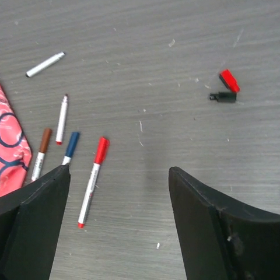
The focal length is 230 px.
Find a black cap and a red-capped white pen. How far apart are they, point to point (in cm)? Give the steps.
Black cap: at (223, 96), depth ≈ 30.7 cm
Red-capped white pen: at (93, 178), depth ≈ 34.8 cm
Gap across the image ≈ 21.3 cm
Depth gap = 34.8 − 30.7 = 4.1 cm
Distance = √(gap across the image² + depth gap²) = √(21.3² + 4.1²) = 21.7 cm
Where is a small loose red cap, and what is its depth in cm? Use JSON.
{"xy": [229, 80], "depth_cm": 30.6}
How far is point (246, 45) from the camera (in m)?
0.317
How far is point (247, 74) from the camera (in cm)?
31.1
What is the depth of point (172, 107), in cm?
33.6
